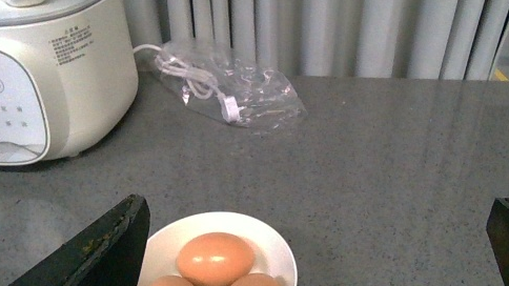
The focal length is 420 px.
* **fingertip distance (the round white bowl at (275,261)):** 23 cm
